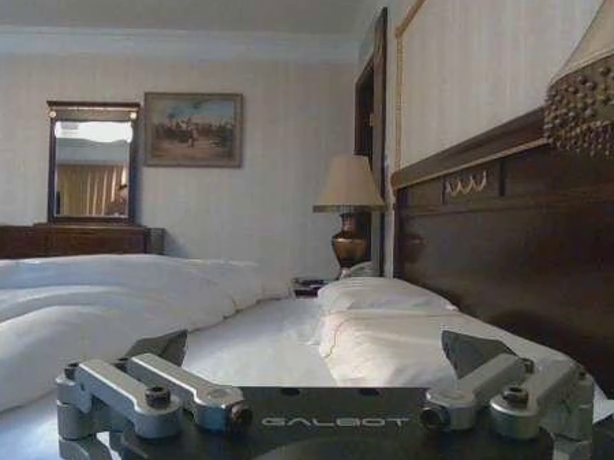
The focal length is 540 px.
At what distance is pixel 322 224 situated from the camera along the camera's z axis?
14.167 ft

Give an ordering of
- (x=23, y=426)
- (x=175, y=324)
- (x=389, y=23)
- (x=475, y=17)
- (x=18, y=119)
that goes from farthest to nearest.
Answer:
1. (x=18, y=119)
2. (x=389, y=23)
3. (x=475, y=17)
4. (x=175, y=324)
5. (x=23, y=426)

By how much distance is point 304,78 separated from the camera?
14.145 feet

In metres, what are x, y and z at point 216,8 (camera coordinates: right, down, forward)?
(-0.652, -1.589, 3.772)

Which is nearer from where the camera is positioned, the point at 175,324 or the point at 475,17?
the point at 175,324

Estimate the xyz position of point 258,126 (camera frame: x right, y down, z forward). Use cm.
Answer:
(-39.2, -83.9, 429.0)

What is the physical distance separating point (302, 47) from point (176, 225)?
5.800 feet

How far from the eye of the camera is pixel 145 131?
422.4 cm

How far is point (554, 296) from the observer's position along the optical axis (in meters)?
1.16

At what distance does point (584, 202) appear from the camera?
104.5 centimetres

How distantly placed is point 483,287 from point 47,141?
12.437ft

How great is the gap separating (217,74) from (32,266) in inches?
130.41

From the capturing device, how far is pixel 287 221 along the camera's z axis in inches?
169.55

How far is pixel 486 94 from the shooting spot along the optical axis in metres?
1.64

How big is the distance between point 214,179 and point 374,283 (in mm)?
2399

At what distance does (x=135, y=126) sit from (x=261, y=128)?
100.4 cm

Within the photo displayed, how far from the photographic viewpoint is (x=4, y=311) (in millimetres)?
1065

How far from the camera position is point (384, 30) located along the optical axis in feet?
10.56

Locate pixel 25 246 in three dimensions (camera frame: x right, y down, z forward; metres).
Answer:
(-1.997, 0.116, 3.716)

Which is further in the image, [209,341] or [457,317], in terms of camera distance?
[209,341]

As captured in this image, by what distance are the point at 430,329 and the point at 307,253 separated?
314.3 cm

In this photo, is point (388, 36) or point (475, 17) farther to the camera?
point (388, 36)

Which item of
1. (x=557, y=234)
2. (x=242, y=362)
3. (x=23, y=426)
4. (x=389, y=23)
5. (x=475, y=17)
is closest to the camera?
(x=23, y=426)
